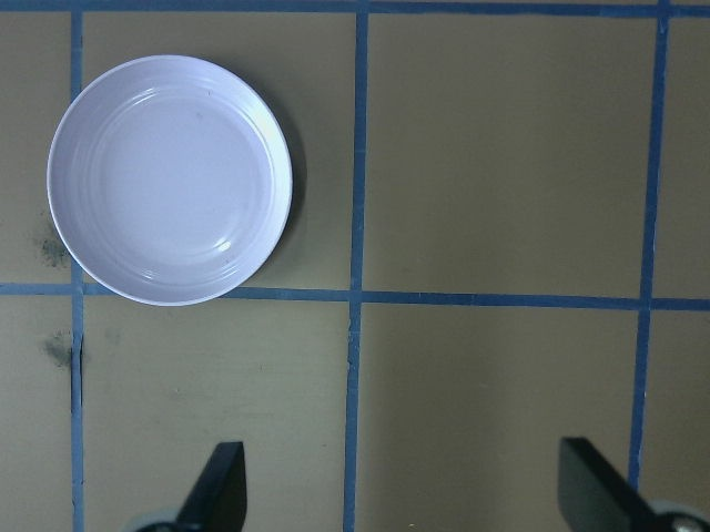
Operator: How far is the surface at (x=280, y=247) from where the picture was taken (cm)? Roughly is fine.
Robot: 43 cm.
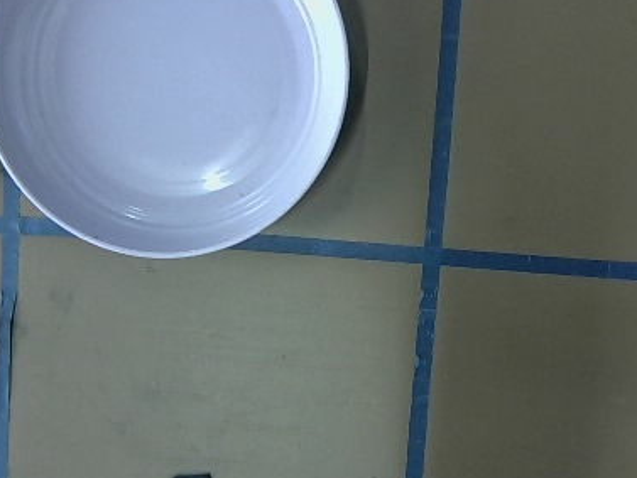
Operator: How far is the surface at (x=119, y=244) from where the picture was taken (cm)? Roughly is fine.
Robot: 43 cm.
